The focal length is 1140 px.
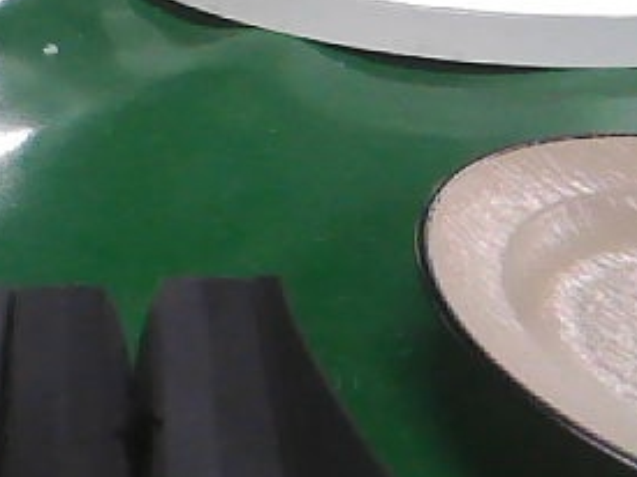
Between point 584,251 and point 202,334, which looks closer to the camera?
point 202,334

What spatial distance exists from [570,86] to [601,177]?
0.622ft

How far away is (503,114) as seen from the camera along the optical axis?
587 mm

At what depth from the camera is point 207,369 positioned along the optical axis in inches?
3.91

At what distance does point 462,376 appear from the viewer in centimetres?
39.6

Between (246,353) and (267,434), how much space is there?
1.2 cm

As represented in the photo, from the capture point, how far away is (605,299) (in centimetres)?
40.7

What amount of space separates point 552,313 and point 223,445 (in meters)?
0.32

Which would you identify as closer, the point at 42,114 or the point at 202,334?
the point at 202,334

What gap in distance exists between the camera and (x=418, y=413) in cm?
37.7

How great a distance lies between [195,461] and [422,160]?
1.476 ft

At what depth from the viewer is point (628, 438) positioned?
0.32m

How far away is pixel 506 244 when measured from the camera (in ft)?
1.33

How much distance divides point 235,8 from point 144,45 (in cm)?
6.1

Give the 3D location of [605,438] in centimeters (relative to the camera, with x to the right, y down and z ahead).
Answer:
(7.1, 4.9, 31.7)

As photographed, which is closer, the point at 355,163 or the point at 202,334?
the point at 202,334

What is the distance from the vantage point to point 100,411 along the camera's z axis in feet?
0.32

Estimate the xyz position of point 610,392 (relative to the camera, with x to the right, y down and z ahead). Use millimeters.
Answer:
(78, 41, 343)

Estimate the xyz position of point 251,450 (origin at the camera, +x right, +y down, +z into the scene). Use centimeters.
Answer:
(-0.5, 1.6, 8.9)

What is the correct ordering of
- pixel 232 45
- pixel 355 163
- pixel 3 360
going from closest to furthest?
pixel 3 360 < pixel 355 163 < pixel 232 45

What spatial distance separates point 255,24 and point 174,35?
0.05 meters

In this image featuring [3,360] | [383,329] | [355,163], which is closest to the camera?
[3,360]

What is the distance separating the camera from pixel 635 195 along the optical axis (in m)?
0.44
